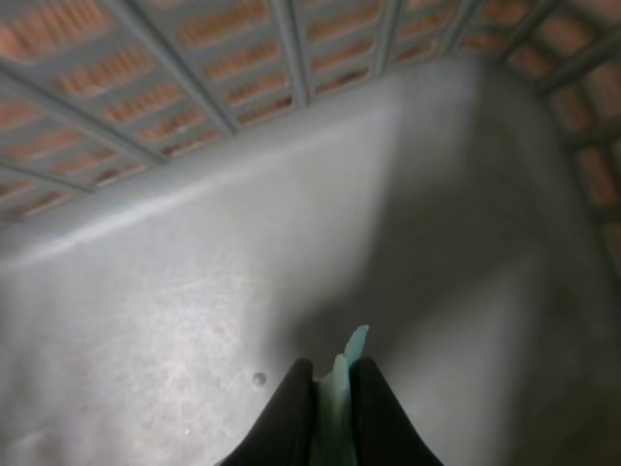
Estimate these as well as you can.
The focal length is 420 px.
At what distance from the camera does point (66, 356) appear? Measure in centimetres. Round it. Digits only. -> 21
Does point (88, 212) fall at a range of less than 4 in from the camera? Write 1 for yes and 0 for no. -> 0
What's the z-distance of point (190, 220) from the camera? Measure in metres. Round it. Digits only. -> 0.21
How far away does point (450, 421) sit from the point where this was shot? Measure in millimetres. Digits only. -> 206
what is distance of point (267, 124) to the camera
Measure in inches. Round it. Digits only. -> 8
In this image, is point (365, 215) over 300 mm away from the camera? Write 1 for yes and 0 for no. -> 0
